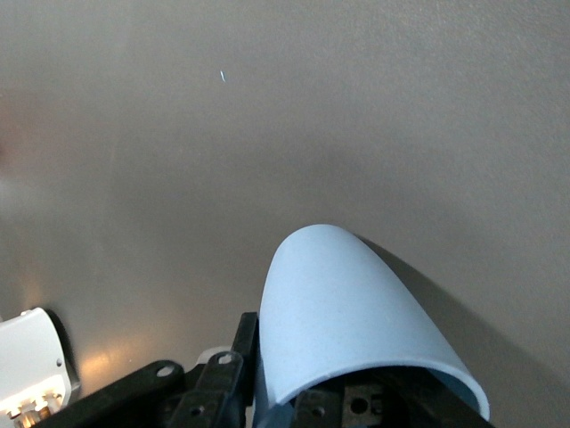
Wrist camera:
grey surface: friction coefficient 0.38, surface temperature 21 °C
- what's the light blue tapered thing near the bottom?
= it looks like a cup.
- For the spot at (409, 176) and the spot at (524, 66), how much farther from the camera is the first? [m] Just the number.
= 0.036
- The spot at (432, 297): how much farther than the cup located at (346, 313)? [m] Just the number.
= 0.067
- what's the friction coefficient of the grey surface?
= it's 0.38
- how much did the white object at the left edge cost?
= i can't tell its price from a photo.
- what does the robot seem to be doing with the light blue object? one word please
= grasping
